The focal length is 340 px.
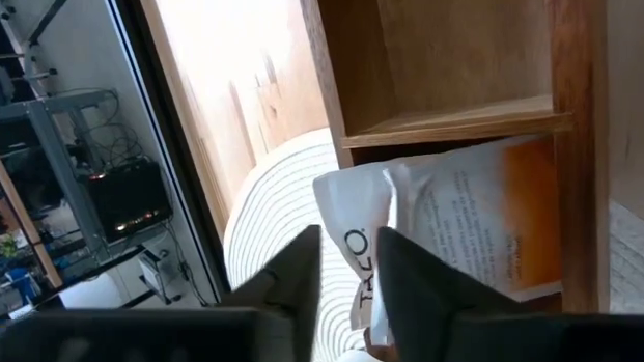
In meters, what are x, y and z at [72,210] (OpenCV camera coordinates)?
(-1.655, 0.192, 2.207)

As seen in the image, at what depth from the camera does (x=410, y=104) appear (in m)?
0.143

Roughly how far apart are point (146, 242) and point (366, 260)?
3317mm

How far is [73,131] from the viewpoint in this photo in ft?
8.067

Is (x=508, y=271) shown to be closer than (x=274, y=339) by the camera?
No

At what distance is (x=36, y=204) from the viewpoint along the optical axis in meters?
2.308

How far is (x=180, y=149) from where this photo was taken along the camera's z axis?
0.307m

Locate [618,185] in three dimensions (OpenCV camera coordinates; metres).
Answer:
(0.103, 0.001, 0.114)

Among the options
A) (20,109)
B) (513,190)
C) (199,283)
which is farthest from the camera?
(199,283)

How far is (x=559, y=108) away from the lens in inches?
3.16

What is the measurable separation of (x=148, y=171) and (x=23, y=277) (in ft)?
4.172

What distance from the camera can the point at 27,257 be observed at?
7.710 ft

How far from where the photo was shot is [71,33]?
2670 millimetres

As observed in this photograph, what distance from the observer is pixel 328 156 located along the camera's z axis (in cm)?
19.8

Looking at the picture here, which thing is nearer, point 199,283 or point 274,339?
point 274,339

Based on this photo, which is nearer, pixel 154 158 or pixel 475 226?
pixel 475 226

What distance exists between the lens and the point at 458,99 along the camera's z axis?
0.130 metres

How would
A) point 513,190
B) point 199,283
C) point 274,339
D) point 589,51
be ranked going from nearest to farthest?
point 274,339
point 589,51
point 513,190
point 199,283

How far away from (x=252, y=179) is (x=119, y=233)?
2.575 m

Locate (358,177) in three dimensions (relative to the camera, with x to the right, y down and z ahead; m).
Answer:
(0.012, -0.001, 0.108)

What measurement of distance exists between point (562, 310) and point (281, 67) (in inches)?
6.88

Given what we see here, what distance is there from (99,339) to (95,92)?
10.096 feet

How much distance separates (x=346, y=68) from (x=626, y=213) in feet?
0.363
